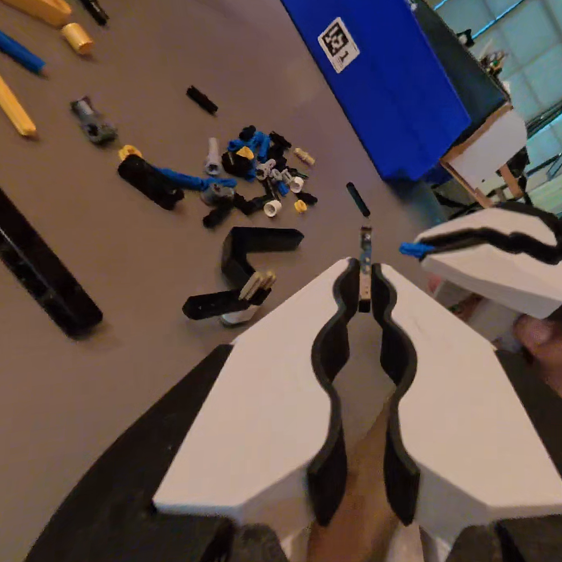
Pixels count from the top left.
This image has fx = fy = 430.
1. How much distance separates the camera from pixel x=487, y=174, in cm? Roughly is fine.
44 cm
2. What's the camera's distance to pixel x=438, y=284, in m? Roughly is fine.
0.23 m
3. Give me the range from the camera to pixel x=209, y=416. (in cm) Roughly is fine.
8 cm
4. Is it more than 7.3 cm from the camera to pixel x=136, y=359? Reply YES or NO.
YES
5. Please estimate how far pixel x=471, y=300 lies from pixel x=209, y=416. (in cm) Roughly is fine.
18 cm
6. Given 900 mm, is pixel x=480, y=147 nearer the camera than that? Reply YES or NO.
YES
